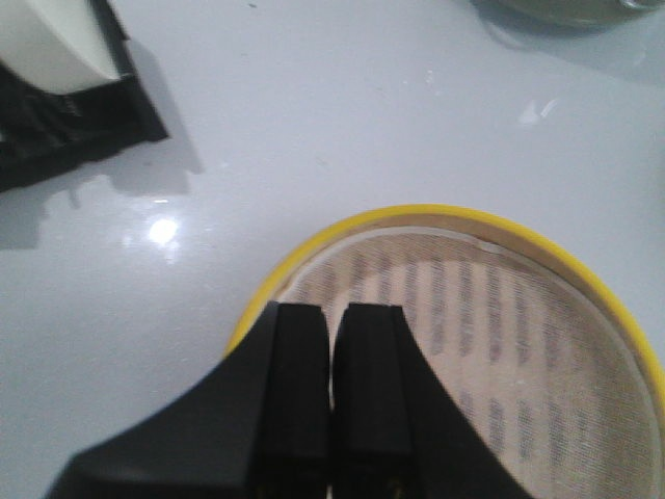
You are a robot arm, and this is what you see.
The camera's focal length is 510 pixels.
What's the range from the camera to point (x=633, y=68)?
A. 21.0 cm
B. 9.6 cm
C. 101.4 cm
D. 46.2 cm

D.

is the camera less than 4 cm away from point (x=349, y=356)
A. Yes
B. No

B.

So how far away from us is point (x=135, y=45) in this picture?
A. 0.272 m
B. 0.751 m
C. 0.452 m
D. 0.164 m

C.

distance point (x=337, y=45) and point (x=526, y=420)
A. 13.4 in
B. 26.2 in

A.

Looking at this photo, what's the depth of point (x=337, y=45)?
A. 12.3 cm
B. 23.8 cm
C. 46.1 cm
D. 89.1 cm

C.

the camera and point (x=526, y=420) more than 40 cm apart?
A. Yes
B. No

B.

